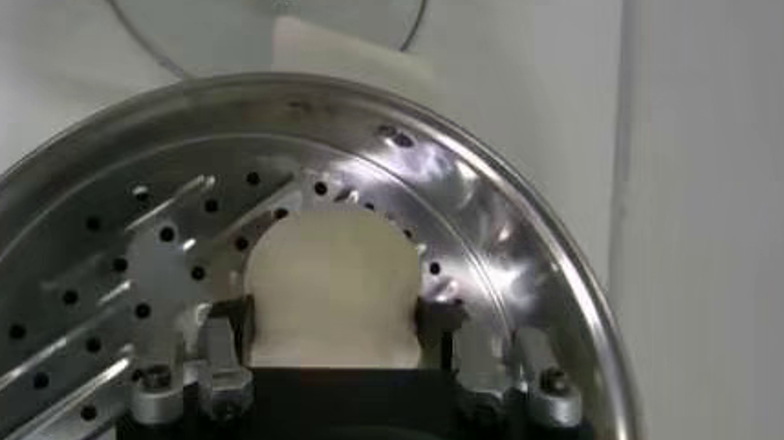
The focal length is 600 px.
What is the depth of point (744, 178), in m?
0.435
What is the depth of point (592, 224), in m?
0.524
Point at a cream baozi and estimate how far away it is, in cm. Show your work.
Location: (336, 272)
Endpoints: (246, 284), (420, 284)
Apparent size = 420 − 246 = 174 px
Actual size ≈ 6.6 cm
Distance = focal length × actual size / apparent size = 600 × 6.6 / 174 = 22.8 cm
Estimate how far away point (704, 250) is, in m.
0.451
